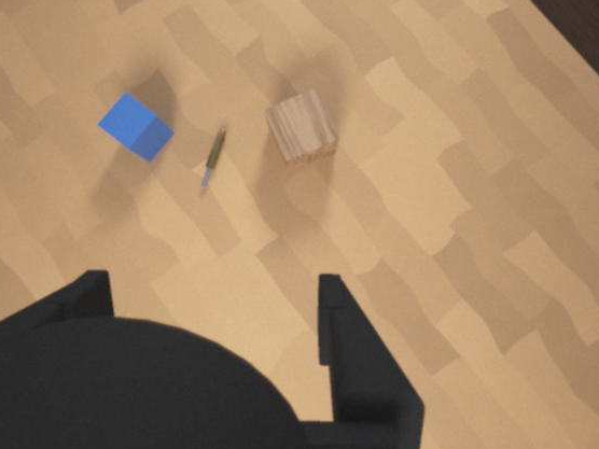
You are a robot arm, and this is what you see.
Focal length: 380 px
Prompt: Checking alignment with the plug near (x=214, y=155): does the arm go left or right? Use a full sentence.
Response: To reach the plug near (x=214, y=155), the hand has to go left.

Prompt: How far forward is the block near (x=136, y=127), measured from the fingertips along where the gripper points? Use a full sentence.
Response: Depth-wise, along the approach, the block near (x=136, y=127) lies in front of the fingers by 18.7 cm.

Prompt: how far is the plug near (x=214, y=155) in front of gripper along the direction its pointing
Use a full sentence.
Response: Along the gripper's pointing direction, the plug near (x=214, y=155) lies ahead of the fingertips by 21.2 cm.

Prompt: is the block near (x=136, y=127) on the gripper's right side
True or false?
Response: false

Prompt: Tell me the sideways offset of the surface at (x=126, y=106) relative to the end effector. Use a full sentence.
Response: Relative to the jaws, the side-to-side position of the surface at (x=126, y=106) is 11.1 cm to the left.

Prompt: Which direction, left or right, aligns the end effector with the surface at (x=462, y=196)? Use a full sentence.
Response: With the gripper as reference, the surface at (x=462, y=196) sits to the right.

